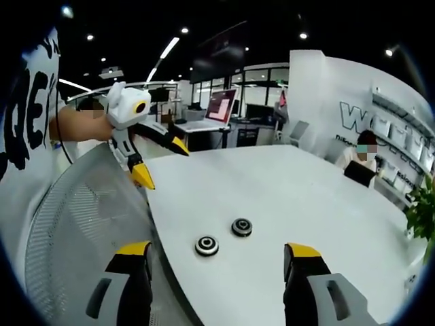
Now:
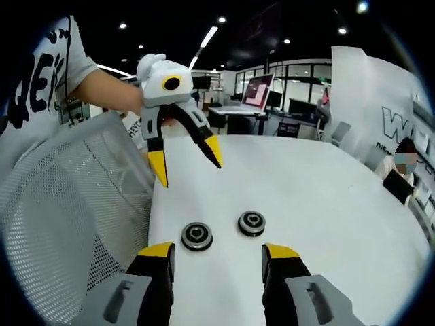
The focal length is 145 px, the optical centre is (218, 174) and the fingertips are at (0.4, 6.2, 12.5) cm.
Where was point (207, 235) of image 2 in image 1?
[215, 242]
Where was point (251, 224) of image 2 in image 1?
[242, 228]
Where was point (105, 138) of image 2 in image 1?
[103, 171]
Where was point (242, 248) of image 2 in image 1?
[240, 247]
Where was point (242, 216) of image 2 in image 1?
[234, 223]
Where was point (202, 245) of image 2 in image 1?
[213, 251]
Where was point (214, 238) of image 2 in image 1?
[219, 244]
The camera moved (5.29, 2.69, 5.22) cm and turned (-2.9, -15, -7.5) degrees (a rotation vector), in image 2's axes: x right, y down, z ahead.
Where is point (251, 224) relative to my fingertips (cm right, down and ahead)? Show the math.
Match in image 1: (242, 228)
Lens distortion: small
With the camera's turn undone = (242, 228) rotated by (2.9, 15, 7.5) degrees = (275, 229)
Shift in x = 275 − 251 = 24 px
Pixels from centre = 275 − 218 = 57 px
Depth = (focal length × move right − pixels from centre × move ahead) / shift = (145 × 5.29 − 57 × 5.22) / 24 = (767.05 − 297.54) / 24 = 469.51 / 24 = 19.6 cm
Right of the camera ≈ 4.6 cm
Down from the camera ≈ 7.2 cm
From the fingertips = (right, down, depth) − fingertips = (4.6, 7.2, 19.6) − (0.4, 6.2, 12.5) = (4.2, 1.0, 7.1) cm
Would the fingertips close on that exact spot? no
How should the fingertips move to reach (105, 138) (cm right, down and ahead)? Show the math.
Match in image 1: (103, 171)
Lens distortion: too large to triangulate
Depth by eye ≈ 19.1 cm
Right of the camera ≈ -20.1 cm
Down from the camera ≈ -6.4 cm
From the fingertips = (right, down, depth) − fingertips = (-20.1, -6.4, 19.1) − (0.4, 6.2, 12.5) = (-20.5, -12.6, 6.6) cm
Would the fingertips close on that exact spot? no
